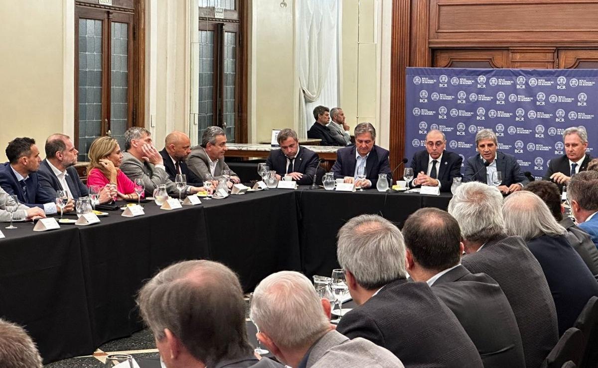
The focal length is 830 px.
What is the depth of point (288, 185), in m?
6.852
